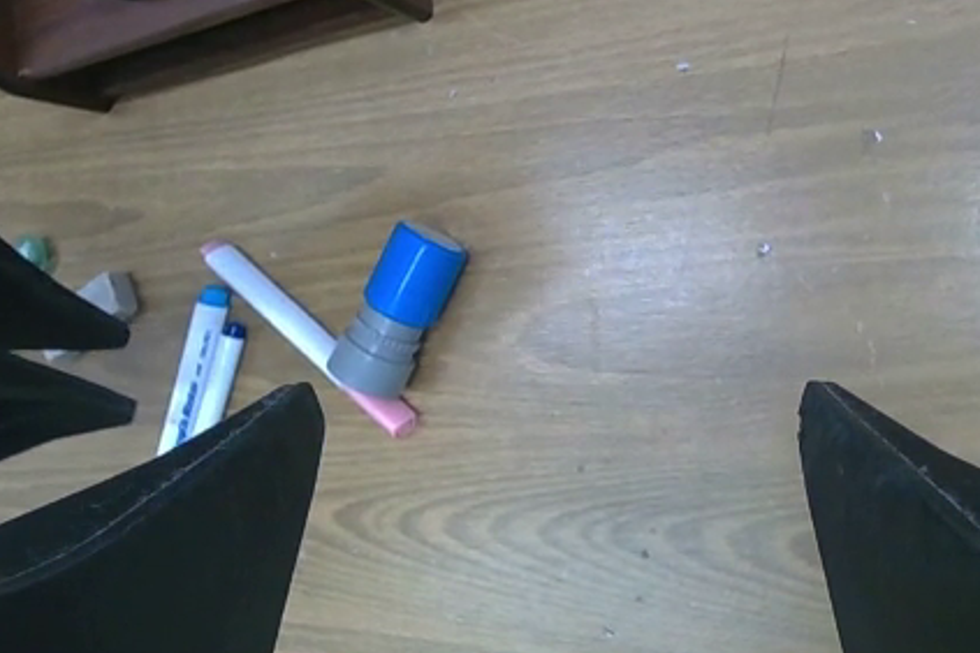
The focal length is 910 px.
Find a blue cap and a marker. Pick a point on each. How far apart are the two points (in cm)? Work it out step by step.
Blue cap: at (418, 267), depth ≈ 31.9 cm
Marker: at (228, 262), depth ≈ 37.5 cm
Offset in the image plane ≈ 9.0 cm
Depth offset = 37.5 − 31.9 = 5.6 cm
Straight-line distance = √(offset in the image plane² + depth offset²) = √(9.0² + 5.6²) = 10.6 cm
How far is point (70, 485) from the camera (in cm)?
42.4
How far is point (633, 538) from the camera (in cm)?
30.9
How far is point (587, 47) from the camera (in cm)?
32.3
